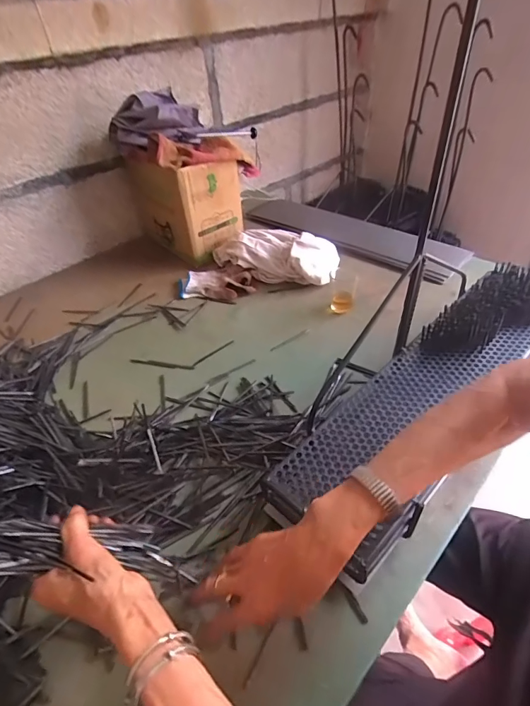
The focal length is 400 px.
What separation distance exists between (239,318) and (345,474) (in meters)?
0.471

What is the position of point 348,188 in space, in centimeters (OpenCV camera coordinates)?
(34.7, -68.7, 166.2)

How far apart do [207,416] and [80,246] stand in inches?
26.77

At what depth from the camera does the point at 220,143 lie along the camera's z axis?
36.16 inches

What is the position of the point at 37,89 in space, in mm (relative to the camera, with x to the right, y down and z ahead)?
(-488, -565, 851)

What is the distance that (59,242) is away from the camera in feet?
3.318

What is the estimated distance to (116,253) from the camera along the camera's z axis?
3.537ft

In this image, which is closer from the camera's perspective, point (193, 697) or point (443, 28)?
point (193, 697)

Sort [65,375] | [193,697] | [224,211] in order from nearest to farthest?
1. [193,697]
2. [65,375]
3. [224,211]

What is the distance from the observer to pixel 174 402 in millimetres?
678

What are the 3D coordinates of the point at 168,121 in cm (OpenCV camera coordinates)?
(-21.0, -50.4, 86.3)

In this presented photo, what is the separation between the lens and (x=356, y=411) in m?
0.529

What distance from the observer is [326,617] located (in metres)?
0.429

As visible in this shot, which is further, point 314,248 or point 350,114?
point 350,114

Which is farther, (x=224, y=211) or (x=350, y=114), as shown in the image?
(x=350, y=114)

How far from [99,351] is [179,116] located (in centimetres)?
54.0

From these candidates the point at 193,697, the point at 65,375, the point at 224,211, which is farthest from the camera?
the point at 224,211

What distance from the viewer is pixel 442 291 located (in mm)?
858

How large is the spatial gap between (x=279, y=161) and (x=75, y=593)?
143.5 centimetres

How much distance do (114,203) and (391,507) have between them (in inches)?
39.00

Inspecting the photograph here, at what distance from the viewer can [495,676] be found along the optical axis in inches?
17.68

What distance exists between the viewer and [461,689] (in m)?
0.446

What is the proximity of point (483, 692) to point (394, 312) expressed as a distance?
1.966 feet
